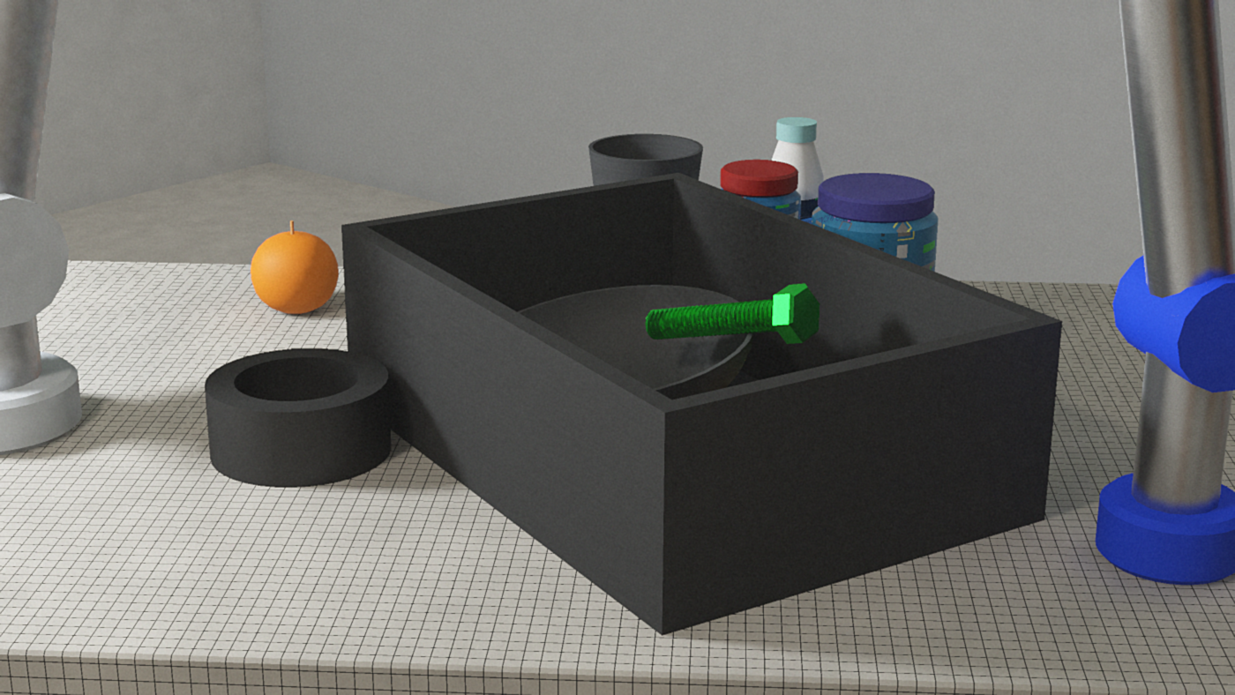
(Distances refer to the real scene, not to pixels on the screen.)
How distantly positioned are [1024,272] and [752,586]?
9.524ft

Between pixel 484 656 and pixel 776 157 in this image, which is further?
pixel 776 157

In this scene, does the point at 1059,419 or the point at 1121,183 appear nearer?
the point at 1059,419

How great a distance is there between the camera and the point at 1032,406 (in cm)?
101.8

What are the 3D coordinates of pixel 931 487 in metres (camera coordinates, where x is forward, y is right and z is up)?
(0.995, 0.169, -0.075)

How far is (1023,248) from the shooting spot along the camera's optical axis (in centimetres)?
372.3

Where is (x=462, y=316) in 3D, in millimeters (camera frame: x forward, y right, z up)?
(1055, -88, 18)

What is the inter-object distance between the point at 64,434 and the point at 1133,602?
0.654 m

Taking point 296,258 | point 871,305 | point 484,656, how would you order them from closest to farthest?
point 484,656 < point 871,305 < point 296,258

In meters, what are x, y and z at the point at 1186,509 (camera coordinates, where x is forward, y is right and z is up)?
(0.975, 0.300, -0.086)

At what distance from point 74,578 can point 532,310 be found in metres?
0.369

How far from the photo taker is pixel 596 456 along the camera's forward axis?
3.110 feet

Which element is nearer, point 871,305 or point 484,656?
point 484,656

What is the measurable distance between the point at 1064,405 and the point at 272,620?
1.831 ft

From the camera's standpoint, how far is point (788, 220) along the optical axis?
1.200m

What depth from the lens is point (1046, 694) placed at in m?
0.878

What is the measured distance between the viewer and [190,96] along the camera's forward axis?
16.144 ft

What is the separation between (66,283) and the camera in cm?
145.9

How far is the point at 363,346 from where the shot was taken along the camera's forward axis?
1191mm

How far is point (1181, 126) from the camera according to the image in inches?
35.44

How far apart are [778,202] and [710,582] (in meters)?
0.438

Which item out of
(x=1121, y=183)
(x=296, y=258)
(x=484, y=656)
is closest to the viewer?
(x=484, y=656)

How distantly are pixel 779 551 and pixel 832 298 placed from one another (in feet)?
0.858
